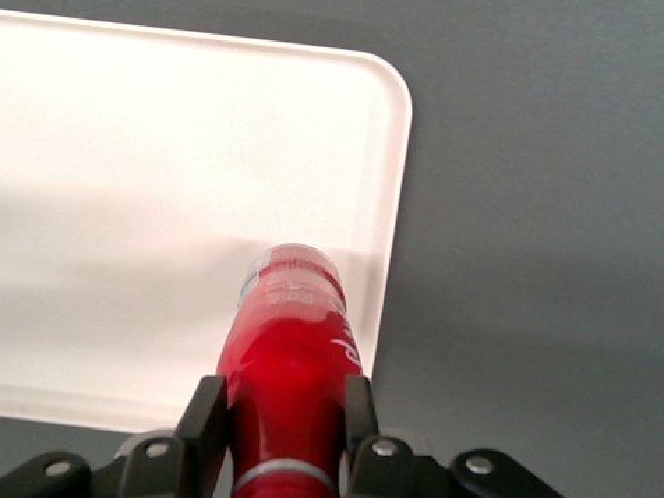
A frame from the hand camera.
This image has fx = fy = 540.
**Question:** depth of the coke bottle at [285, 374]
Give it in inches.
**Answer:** 6.5 in

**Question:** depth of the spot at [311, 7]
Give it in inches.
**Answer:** 12.4 in

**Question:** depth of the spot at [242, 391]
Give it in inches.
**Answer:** 6.5 in

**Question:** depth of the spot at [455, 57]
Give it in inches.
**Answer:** 12.8 in

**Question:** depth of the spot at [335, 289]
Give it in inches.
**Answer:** 10.1 in

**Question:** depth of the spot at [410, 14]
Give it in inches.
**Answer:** 12.5 in

